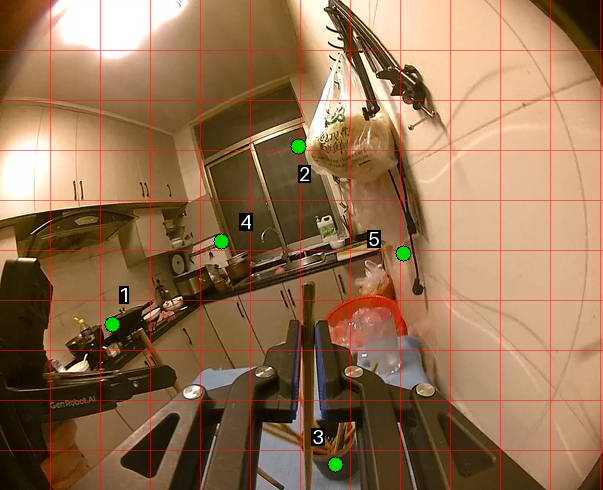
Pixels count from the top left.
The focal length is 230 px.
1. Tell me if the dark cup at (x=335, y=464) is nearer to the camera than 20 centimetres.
No
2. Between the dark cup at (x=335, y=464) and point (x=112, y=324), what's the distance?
Roughly 162 centimetres
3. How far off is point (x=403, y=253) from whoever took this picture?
Roughly 86 centimetres
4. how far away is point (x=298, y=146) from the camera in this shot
Roughly 200 centimetres
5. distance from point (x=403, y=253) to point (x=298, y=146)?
Roughly 164 centimetres
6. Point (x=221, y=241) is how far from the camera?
Roughly 219 centimetres
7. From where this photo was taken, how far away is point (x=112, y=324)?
Roughly 113 centimetres
